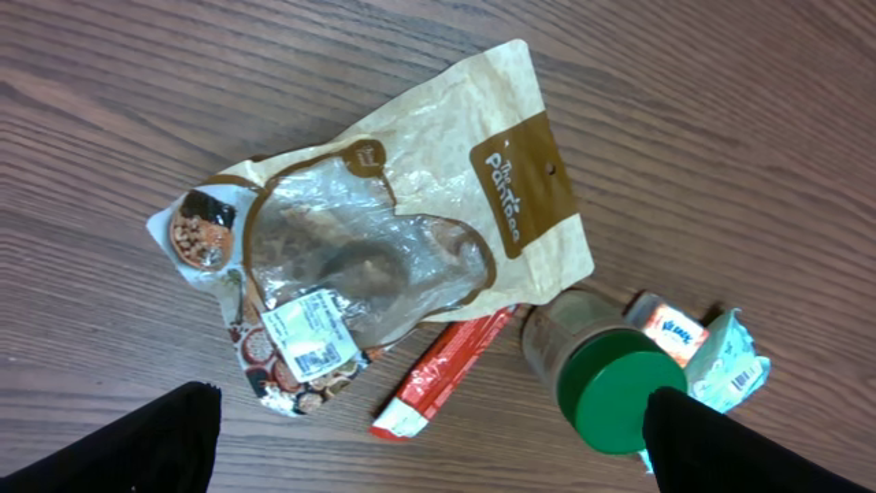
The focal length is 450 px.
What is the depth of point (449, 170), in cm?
24.0
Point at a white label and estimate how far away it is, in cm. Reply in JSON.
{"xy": [305, 326], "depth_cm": 24.7}
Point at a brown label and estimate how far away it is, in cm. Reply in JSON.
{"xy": [515, 158], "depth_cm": 25.6}
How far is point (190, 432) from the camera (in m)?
0.085
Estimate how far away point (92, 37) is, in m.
0.217
